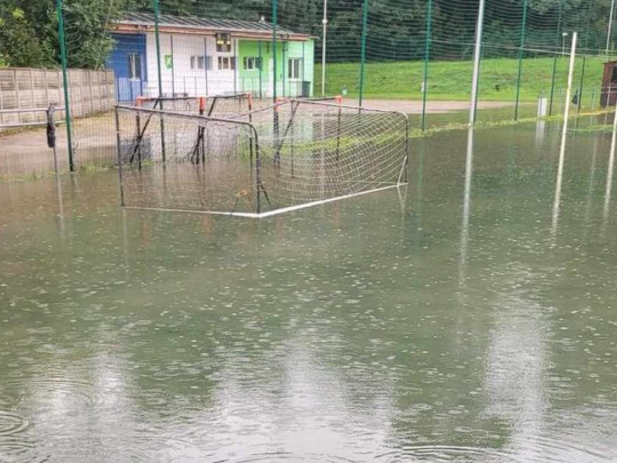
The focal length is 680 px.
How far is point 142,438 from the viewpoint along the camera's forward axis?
2830 mm

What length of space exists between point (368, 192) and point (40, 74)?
1142cm

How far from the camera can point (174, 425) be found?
2.92 m

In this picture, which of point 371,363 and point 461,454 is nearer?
point 461,454

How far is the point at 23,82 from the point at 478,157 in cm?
1061

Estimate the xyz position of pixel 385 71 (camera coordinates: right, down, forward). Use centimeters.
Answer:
(347, -722, 3059)

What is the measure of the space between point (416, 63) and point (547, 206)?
21.1 meters

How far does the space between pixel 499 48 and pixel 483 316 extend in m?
18.4

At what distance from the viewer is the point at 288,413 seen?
303 cm

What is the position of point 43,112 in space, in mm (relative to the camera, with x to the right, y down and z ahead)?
(-6624, -2963, 16920)

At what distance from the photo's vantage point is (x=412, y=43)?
21.2 m

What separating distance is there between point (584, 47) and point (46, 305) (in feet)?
74.5

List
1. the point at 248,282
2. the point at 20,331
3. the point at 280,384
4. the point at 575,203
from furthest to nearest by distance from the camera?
the point at 575,203, the point at 248,282, the point at 20,331, the point at 280,384

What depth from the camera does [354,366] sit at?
3.49 metres

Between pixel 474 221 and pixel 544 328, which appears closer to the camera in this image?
pixel 544 328

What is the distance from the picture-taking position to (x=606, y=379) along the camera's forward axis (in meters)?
3.34

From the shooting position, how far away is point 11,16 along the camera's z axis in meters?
19.6

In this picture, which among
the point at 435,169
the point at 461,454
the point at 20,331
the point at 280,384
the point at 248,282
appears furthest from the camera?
the point at 435,169

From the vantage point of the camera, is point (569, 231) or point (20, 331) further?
point (569, 231)

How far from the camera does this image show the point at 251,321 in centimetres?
410

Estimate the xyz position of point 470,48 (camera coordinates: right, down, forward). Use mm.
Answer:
(5415, -6121, 22661)

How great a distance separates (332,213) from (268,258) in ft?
6.13

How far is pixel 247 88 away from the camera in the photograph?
2813cm
